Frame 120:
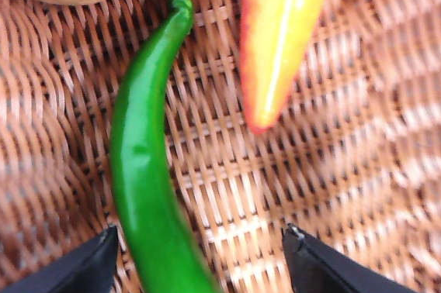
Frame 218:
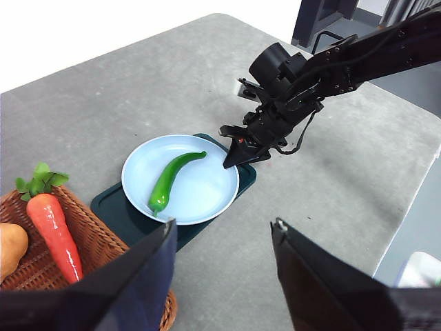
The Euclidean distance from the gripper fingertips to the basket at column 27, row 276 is 415 millimetres.
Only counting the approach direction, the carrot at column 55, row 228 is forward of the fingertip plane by 254 millimetres.
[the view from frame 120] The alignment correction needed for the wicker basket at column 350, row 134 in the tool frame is 71 millimetres right and 27 millimetres up.
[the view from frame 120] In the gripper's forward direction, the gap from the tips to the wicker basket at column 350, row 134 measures 47 millimetres.
